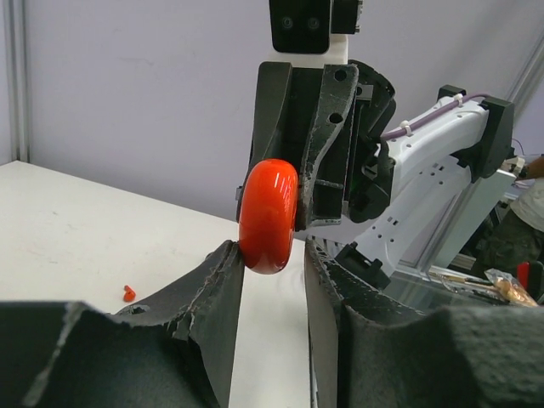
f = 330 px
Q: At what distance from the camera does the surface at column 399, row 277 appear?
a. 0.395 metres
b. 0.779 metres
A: b
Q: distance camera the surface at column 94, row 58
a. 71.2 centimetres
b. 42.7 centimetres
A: a
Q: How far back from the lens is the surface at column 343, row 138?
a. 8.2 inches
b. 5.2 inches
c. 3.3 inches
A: a
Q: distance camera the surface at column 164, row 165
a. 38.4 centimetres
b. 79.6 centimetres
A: b
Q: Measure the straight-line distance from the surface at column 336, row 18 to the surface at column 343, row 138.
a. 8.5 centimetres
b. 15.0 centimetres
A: a
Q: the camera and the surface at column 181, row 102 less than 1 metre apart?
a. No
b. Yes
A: b
